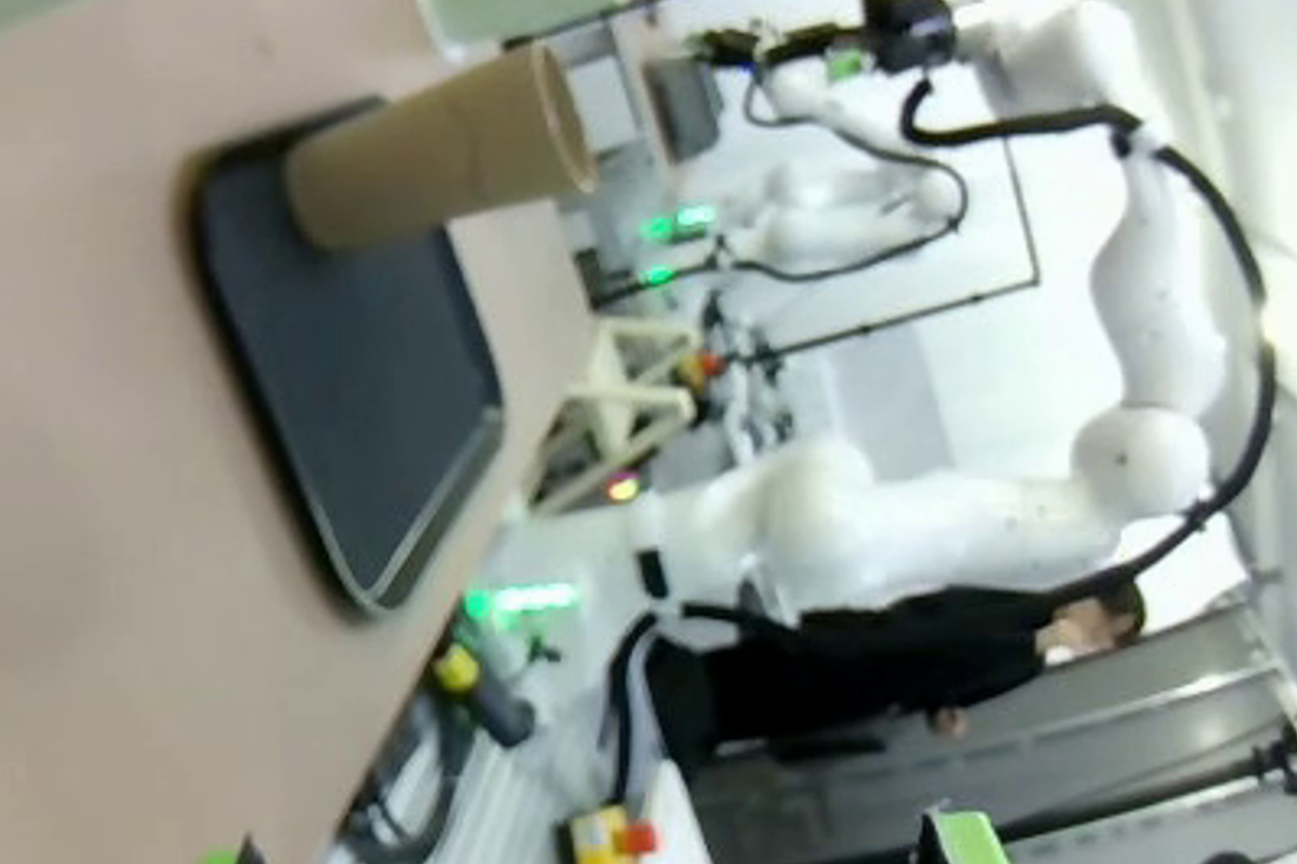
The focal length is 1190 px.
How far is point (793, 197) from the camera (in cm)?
269.7
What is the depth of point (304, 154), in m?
0.641
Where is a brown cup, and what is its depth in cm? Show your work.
Location: (483, 141)
Endpoints: (420, 93), (451, 216)
Span in pixels = sqrt((451 - 420)**2 + (216 - 93)**2) = 127 px
Real span ~ 6.8 cm
Depth = focal length * real span / span in pixels = 1190 * 6.8 / 127 = 63.7 cm
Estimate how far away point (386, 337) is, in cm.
73.0
